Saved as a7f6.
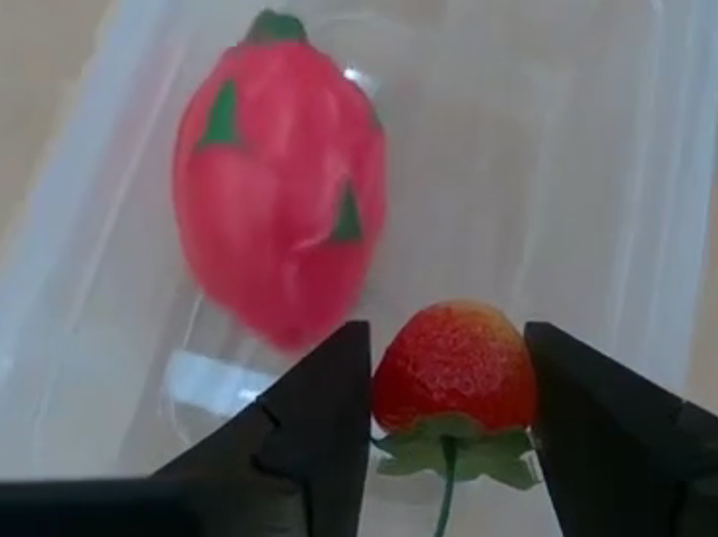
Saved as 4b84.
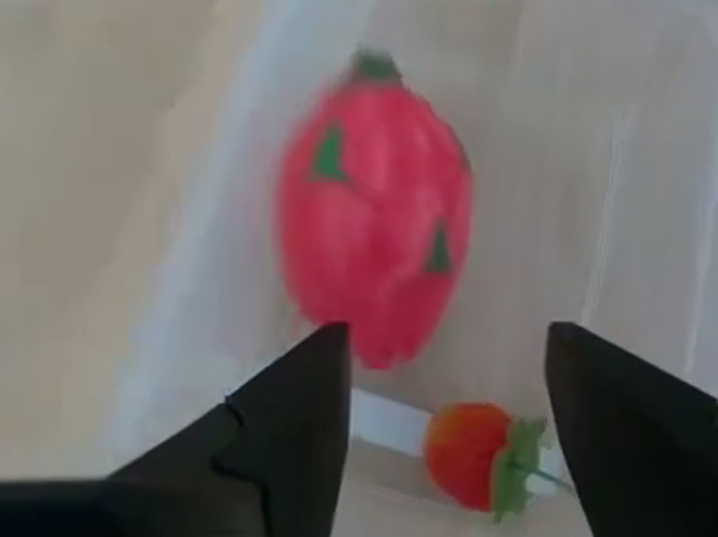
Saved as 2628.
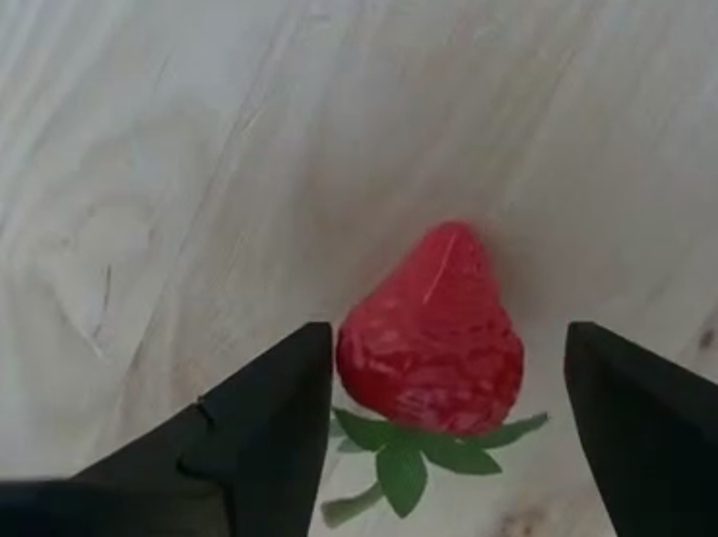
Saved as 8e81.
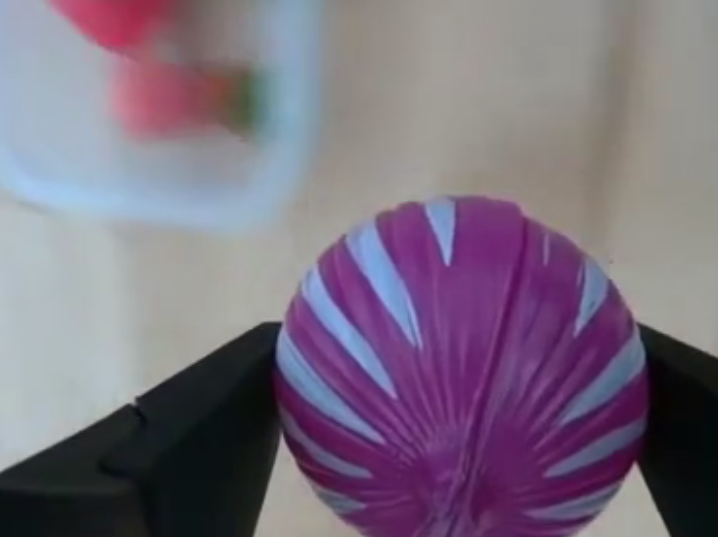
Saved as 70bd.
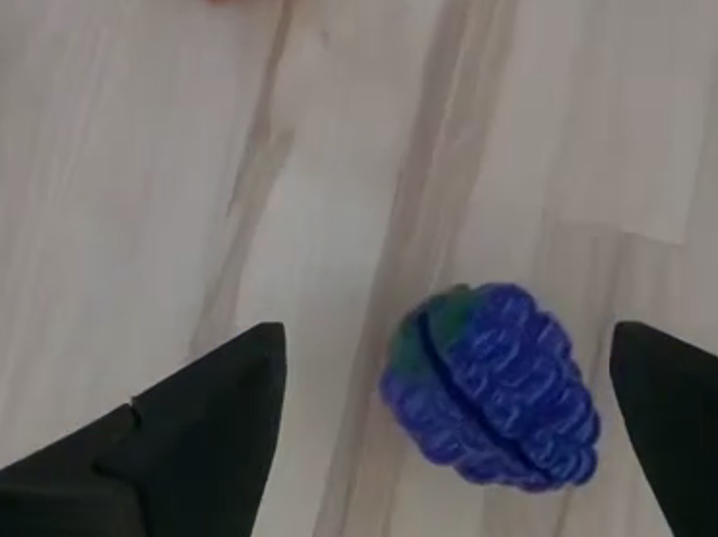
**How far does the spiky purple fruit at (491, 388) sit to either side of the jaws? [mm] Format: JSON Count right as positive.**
{"right_mm": 12}

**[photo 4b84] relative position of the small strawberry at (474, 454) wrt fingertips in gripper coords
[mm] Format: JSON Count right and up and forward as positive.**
{"right_mm": 8, "up_mm": -43, "forward_mm": 27}

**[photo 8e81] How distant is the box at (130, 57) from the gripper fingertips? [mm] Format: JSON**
{"result_mm": 177}

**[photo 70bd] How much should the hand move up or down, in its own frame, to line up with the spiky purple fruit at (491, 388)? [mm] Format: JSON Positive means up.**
{"up_mm": -26}

